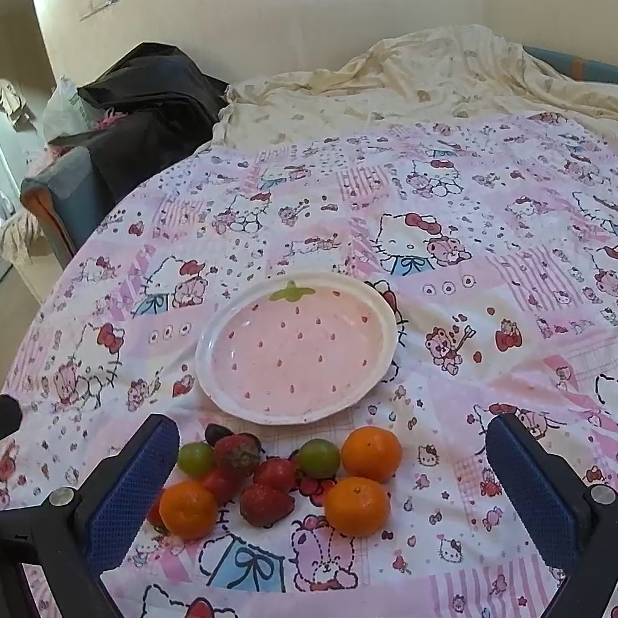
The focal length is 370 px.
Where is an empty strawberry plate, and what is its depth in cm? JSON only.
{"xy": [297, 349], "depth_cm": 38.2}
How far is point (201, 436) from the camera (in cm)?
31.0
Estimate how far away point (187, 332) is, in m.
0.397
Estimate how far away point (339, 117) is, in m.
1.012
